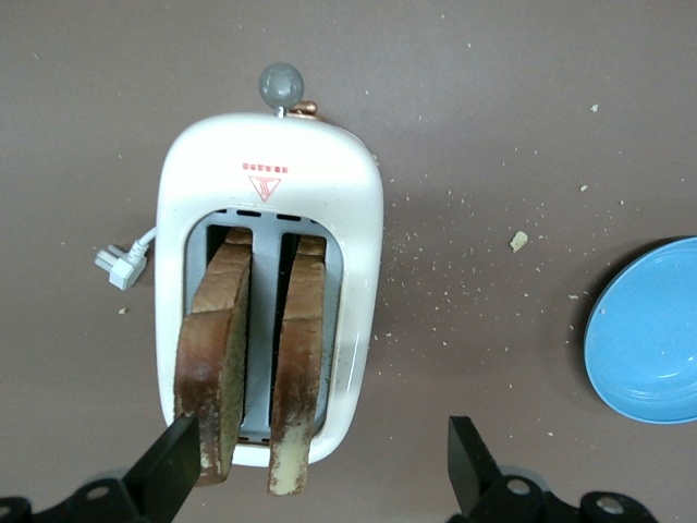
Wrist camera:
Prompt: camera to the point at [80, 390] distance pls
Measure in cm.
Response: The camera is 43.5 centimeters from the point at [80, 390].

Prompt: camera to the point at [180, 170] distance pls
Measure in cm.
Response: The camera is 21.9 centimeters from the point at [180, 170].

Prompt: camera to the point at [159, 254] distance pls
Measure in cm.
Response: The camera is 23.4 centimeters from the point at [159, 254].

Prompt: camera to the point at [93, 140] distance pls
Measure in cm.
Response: The camera is 36.6 centimeters from the point at [93, 140].

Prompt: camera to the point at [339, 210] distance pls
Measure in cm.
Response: The camera is 22.6 centimeters from the point at [339, 210].

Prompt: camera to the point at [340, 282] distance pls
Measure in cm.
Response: The camera is 24.1 centimeters from the point at [340, 282].

